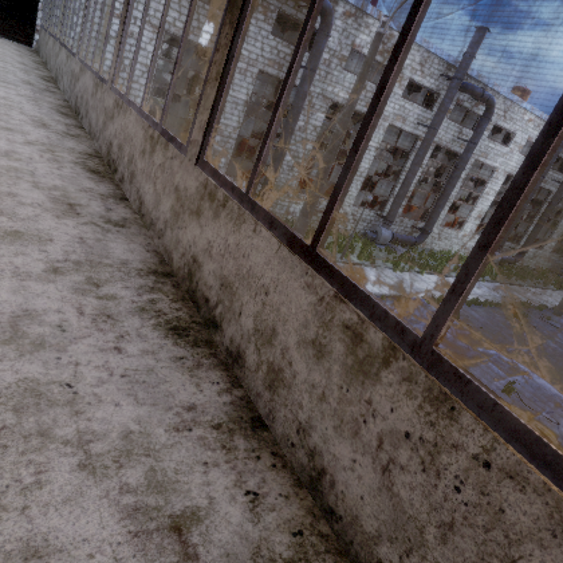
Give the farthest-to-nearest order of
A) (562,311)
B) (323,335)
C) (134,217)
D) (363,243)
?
(562,311) → (363,243) → (134,217) → (323,335)

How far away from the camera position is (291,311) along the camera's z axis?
6.80 ft

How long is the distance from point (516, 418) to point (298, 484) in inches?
39.7

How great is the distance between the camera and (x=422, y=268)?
2501cm

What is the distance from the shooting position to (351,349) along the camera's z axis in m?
1.75

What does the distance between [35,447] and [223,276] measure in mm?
1354

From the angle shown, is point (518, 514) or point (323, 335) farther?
point (323, 335)

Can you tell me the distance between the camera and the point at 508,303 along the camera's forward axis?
25766mm

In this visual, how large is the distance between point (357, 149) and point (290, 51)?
2028 cm

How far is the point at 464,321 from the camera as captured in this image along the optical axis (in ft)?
66.8

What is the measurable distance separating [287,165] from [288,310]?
21.4 meters

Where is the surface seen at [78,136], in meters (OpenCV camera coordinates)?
(-2.91, -2.09, 5.91)

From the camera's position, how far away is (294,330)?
2049mm

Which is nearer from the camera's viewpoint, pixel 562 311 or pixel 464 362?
pixel 464 362

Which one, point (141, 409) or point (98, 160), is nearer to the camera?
point (141, 409)

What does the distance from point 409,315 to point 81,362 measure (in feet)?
57.3

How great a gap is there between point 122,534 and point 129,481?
0.20 meters

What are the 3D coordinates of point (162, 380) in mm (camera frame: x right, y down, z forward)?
(-605, 495, 2163)

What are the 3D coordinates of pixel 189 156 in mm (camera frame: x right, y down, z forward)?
(-697, -951, 3166)

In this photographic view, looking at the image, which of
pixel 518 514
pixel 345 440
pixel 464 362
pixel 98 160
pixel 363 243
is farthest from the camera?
pixel 363 243

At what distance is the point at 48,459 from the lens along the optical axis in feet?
5.12

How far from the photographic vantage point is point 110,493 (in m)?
1.54

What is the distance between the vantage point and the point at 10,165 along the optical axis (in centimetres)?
396
